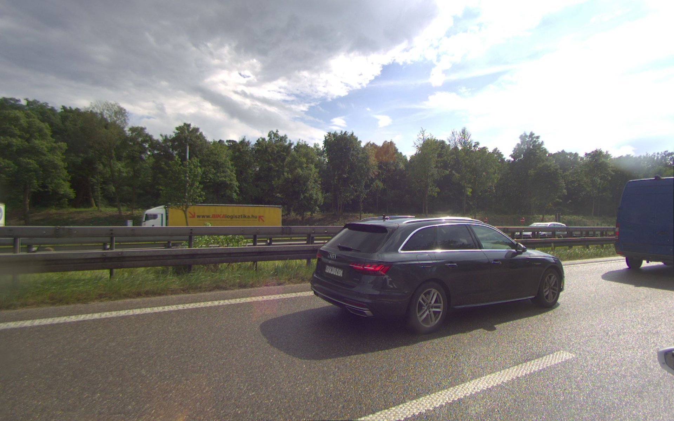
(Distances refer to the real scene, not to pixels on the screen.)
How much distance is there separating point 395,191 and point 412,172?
1308 centimetres

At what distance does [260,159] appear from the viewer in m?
59.8

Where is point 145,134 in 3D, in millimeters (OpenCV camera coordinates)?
(-31443, -12143, 55918)

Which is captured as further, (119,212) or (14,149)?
(119,212)

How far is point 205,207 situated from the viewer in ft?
141

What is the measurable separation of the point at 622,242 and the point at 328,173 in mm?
57893

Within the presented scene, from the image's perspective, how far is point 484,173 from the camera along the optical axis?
206 ft

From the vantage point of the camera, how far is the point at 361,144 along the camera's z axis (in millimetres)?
67613

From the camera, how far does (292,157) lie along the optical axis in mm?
55186

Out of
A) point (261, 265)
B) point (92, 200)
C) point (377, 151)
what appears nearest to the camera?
point (261, 265)

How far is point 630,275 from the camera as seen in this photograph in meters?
8.98

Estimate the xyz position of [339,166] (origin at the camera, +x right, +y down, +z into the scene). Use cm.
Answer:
(-5, -799, 6196)

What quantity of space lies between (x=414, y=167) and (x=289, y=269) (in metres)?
59.6

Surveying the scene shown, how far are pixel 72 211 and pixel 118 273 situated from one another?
5907 cm

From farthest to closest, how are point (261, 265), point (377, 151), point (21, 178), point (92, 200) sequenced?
point (377, 151) > point (92, 200) > point (21, 178) > point (261, 265)

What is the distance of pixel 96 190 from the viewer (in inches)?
2160

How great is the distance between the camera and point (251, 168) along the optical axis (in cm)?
5825

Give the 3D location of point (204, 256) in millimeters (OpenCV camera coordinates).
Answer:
(-2626, 819, 6698)

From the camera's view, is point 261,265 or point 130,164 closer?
point 261,265

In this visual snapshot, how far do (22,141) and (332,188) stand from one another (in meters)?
44.9

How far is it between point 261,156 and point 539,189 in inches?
2120

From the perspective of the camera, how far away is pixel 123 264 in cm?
612
